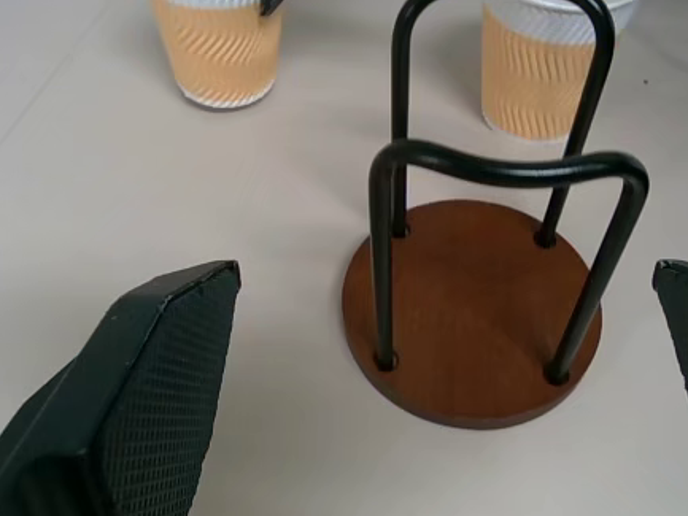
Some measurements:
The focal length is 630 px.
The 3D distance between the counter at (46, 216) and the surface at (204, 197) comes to 2.9 inches.
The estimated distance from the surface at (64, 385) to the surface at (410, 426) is 7.2 inches.
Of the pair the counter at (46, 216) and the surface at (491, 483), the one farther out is the counter at (46, 216).
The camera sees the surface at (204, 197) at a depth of 12.0 inches.
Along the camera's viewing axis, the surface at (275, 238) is 11.3 inches out.
